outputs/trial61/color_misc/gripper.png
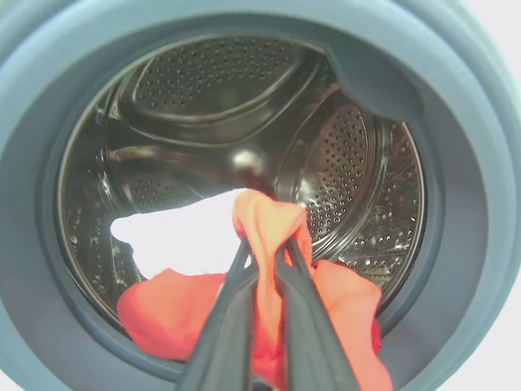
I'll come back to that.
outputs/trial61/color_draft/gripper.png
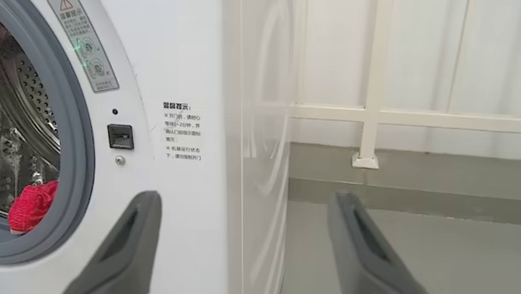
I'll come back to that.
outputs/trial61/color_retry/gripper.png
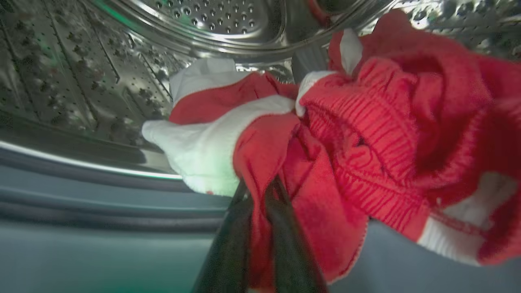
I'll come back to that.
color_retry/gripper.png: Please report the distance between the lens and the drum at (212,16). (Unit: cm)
I'd say 30.3 centimetres.
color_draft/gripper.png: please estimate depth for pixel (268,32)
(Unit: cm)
46.2 centimetres or so.
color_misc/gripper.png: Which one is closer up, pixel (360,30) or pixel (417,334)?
Pixel (360,30) is closest.
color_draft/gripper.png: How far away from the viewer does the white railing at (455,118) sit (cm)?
Roughly 123.3 centimetres.
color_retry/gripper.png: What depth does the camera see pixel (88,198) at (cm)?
11.3 centimetres from the camera.
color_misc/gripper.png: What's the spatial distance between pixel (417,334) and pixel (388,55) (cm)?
That's roughly 19.8 centimetres.
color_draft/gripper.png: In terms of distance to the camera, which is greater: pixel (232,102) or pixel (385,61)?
That's pixel (385,61).
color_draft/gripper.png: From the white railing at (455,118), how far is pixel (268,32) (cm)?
Somewhere around 94.2 centimetres.
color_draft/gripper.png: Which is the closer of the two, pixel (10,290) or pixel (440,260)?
Pixel (10,290) is in front.
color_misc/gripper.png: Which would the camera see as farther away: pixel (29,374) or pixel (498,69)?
Pixel (29,374) is deeper.
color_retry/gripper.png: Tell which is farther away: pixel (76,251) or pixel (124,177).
Pixel (124,177) is the farther one.
